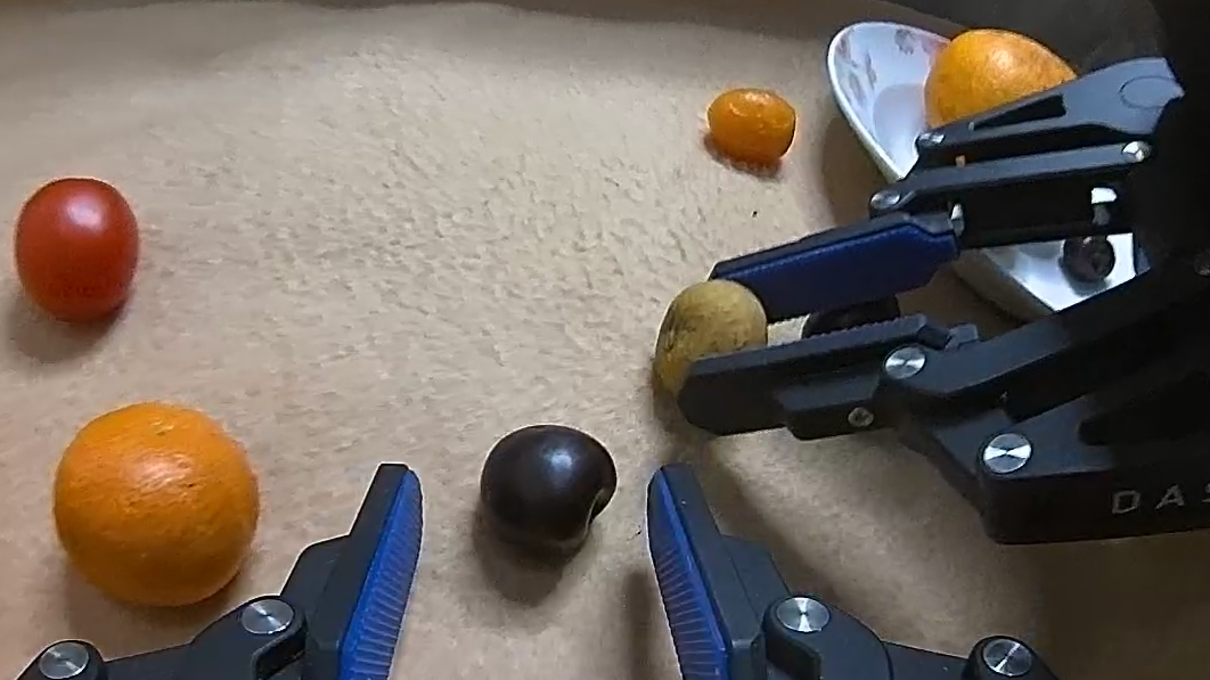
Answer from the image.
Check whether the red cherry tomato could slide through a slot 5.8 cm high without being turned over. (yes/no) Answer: Yes.
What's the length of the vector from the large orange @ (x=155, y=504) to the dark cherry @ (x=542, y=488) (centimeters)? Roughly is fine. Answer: 6 cm.
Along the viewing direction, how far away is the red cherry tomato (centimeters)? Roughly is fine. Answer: 12 cm.
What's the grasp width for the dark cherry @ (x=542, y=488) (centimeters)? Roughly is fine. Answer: 2 cm.
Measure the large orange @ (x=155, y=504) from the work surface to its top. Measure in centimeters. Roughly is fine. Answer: 3 cm.
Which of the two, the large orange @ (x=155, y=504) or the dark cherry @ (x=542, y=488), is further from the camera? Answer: The dark cherry.
